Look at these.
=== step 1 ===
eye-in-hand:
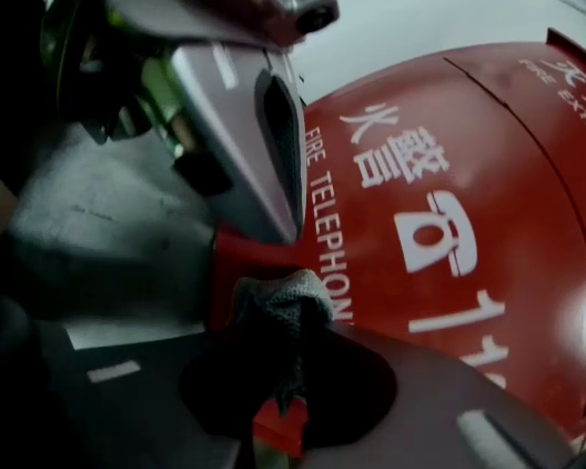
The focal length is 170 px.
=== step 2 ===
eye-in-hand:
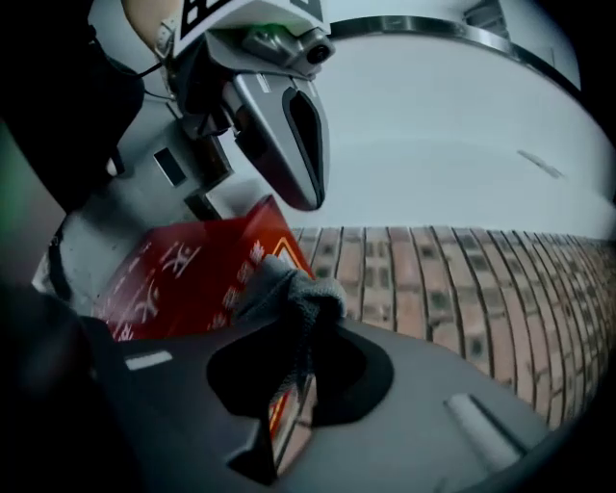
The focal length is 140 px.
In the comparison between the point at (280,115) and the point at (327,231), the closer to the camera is the point at (280,115).
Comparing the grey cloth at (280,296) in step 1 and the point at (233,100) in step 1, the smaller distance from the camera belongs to the point at (233,100) in step 1.
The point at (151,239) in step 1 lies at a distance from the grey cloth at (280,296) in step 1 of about 0.184 m.
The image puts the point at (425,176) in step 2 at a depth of 0.273 m.
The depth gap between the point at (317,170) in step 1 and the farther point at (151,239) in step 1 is 0.037 m.
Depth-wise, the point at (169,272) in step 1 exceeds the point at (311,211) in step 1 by 0.050 m.
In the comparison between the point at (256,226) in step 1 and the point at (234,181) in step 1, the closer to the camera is the point at (234,181) in step 1.
